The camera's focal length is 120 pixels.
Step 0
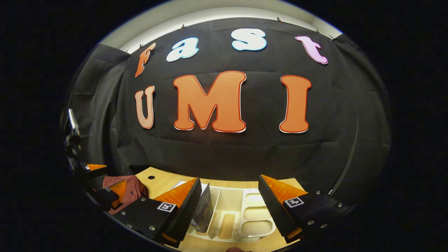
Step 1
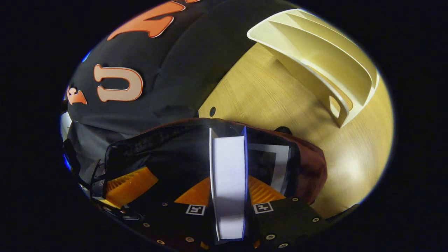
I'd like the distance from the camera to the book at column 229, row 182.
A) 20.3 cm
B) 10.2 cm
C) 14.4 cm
B
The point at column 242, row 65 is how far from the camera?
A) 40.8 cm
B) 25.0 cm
A
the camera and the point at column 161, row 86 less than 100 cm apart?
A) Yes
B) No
A
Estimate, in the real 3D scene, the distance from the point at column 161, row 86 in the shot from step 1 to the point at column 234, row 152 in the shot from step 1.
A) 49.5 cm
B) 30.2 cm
A
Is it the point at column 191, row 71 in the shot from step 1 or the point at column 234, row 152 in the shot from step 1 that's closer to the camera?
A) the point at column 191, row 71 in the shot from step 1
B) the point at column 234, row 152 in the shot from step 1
B
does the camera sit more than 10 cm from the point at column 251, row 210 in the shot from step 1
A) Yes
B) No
B
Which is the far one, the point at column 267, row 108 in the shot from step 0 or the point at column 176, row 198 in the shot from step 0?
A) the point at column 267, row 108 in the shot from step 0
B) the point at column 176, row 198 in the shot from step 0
A
